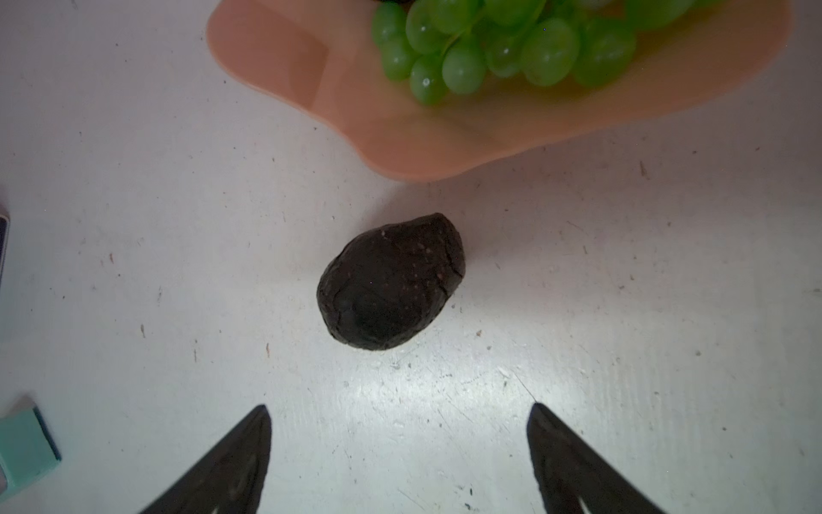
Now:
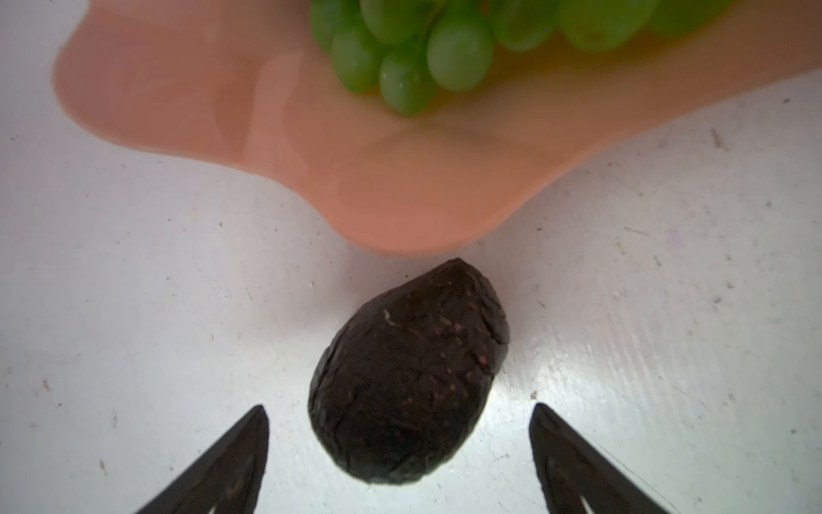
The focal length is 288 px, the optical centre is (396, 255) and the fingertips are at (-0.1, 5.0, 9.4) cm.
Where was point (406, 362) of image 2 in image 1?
[389, 262]
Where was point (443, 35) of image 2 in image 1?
[455, 55]
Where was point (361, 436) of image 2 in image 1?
[351, 301]
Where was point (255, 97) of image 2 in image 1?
[323, 68]
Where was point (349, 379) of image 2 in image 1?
[350, 265]
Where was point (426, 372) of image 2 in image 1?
[401, 271]
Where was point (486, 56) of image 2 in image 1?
[480, 76]
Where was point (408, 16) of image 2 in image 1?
[434, 38]
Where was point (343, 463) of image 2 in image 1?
[335, 322]
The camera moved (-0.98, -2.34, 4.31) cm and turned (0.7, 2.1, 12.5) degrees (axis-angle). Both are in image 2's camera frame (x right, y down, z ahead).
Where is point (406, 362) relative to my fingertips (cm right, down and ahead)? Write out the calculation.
Match in image 1: (389, 262)
Lens distortion: small
Corrected for the turn = (389, 262) rotated by (-0.7, -2.1, -12.5) degrees = (381, 268)
Shift in y = 268 − 362 = -94 px
Pixels from centre = 268 − 255 = 13 px
Depth = (focal length × move down − pixels from centre × move ahead) / shift = (288 × (-2.34) − 13 × 4.31) / (-94) = (-673.92 − 56.03) / (-94) = -729.95 / (-94) = 7.8 cm
Right of the camera ≈ 0.3 cm
Down from the camera ≈ 2.7 cm
From the fingertips = (right, down, depth) − fingertips = (0.3, 2.7, 7.8) − (-0.1, 5.0, 9.4) = (0.4, -2.3, -1.6) cm
Between the fingers? no
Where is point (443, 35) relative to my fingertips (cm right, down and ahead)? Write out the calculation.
Match in image 1: (455, 55)
Lens distortion: small, but non-square pixels can throw off triangulation
Estimated depth ≈ 7.6 cm
Right of the camera ≈ 1.3 cm
Down from the camera ≈ -5.4 cm
From the fingertips = (right, down, depth) − fingertips = (1.3, -5.4, 7.6) − (-0.1, 5.0, 9.4) = (1.4, -10.4, -1.8) cm
Between the fingers? no
